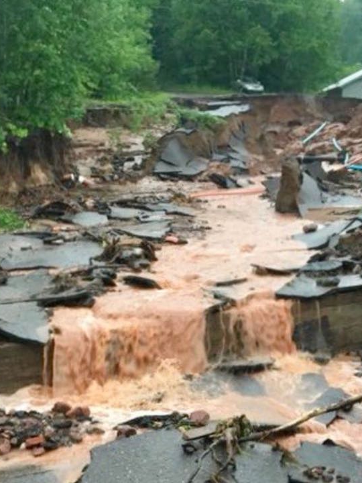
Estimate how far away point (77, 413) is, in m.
8.688
